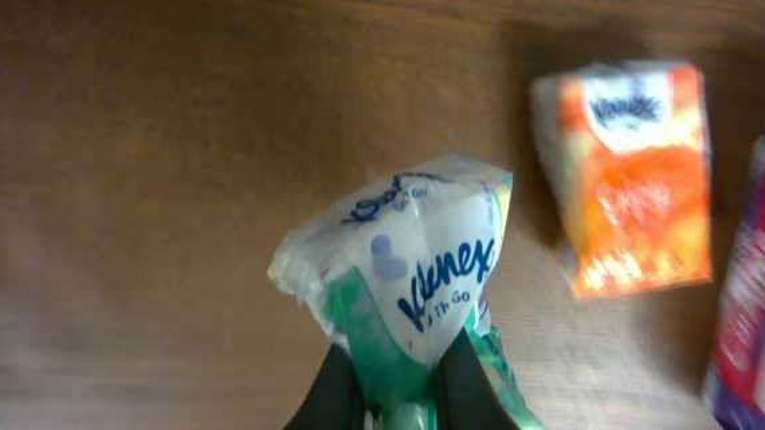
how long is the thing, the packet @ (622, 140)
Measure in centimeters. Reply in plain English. I'd say 7.8 cm.
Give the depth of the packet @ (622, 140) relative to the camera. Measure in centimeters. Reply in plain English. I'd say 14.0 cm.
